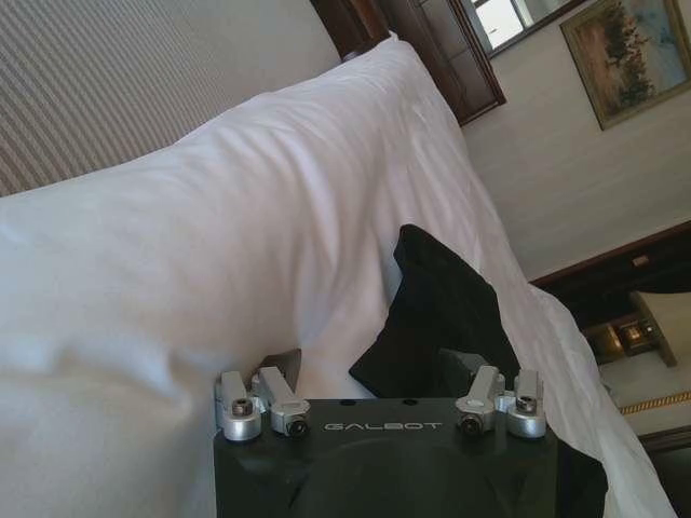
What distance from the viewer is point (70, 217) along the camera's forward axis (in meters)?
0.160

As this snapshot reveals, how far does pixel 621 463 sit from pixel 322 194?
46.95 inches

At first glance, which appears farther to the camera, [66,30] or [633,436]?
[633,436]

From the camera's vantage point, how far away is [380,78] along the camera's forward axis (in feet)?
2.412

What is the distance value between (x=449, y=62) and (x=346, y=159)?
261.6cm

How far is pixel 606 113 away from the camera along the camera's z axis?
2997 millimetres

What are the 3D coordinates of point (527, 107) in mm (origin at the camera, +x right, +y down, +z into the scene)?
(1303, -1149, 3083)

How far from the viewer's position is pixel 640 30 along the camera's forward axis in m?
2.735

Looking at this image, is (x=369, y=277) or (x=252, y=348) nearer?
(x=252, y=348)

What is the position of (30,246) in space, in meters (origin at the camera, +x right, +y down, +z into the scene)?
(-0.103, -0.006, 0.137)

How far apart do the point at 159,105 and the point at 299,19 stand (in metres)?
0.731

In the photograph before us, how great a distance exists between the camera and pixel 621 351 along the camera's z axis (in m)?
2.354

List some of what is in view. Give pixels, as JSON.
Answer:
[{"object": "T-shirt", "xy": [448, 313]}]

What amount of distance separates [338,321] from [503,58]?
10.820ft

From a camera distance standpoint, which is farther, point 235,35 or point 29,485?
point 235,35

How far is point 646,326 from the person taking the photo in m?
2.343

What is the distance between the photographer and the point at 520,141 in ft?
10.502

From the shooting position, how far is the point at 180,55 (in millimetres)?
523
